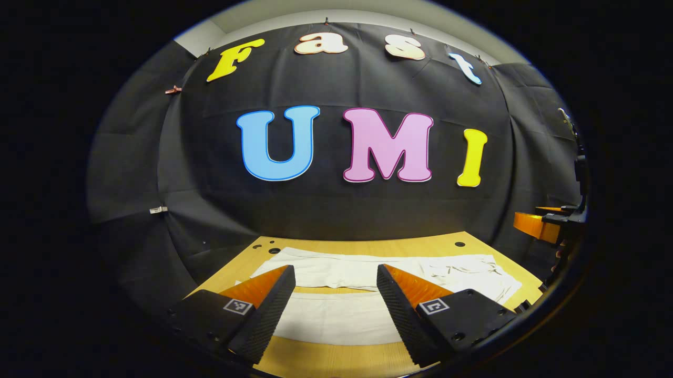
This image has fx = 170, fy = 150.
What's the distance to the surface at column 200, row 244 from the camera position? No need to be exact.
622mm.
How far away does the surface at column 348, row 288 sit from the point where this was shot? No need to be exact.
444mm.
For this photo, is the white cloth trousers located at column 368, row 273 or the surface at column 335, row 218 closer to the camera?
The white cloth trousers located at column 368, row 273.
